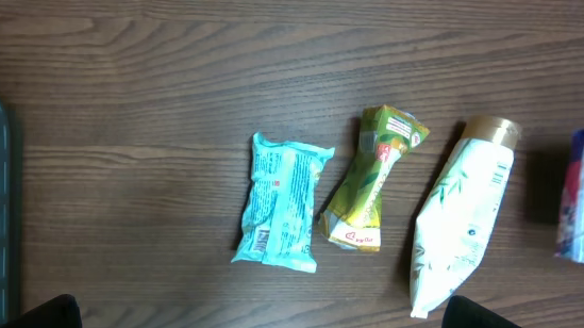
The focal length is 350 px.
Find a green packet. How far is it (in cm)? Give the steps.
Pixel: (393, 132)
Opposite edges: (342, 246), (401, 111)
Apparent size = √((401 - 342)² + (246 - 111)²) = 147 px
Physical size ≈ 13.0 cm
Distance = focal length × physical size / apparent size = 350 × 13.0 / 147 = 31.0 cm
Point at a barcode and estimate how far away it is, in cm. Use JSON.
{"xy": [262, 235], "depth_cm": 33.0}
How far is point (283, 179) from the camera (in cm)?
32.9
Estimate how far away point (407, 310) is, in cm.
37.2
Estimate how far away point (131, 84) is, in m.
0.34
